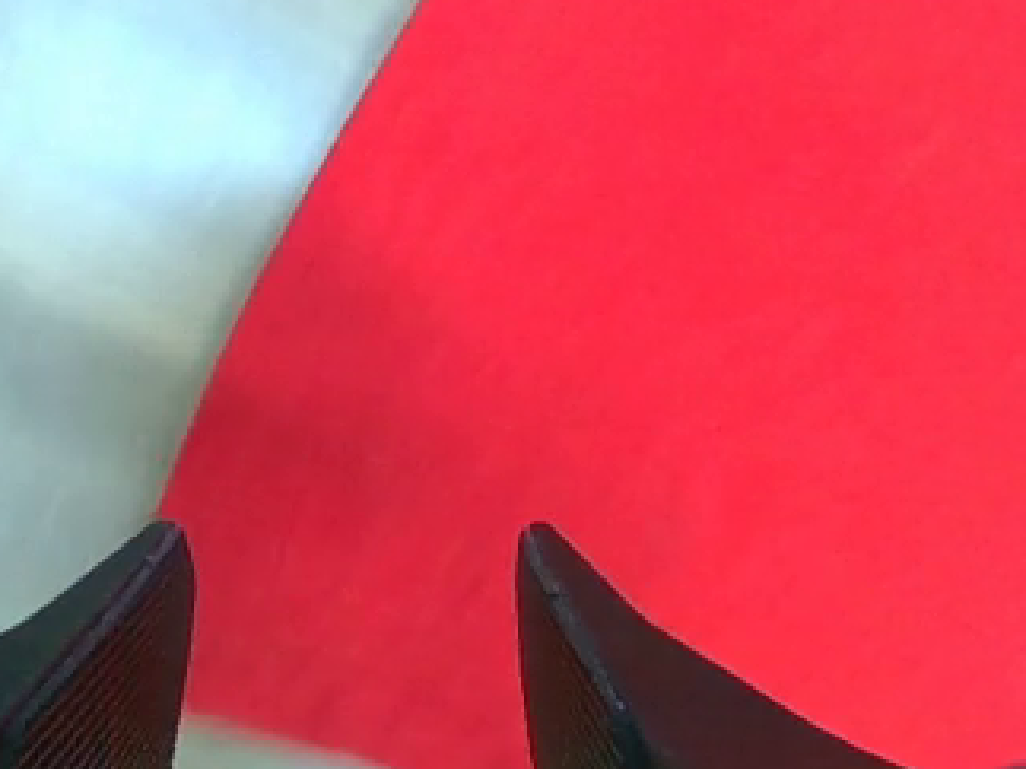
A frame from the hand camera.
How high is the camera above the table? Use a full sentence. The lens's height over the table is 20.0 centimetres.
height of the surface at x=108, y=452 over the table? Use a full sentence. Relative to the table, the height of the surface at x=108, y=452 is 0.0 centimetres.
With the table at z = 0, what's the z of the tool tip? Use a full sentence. The tool tip's height over the table is 5.4 centimetres.
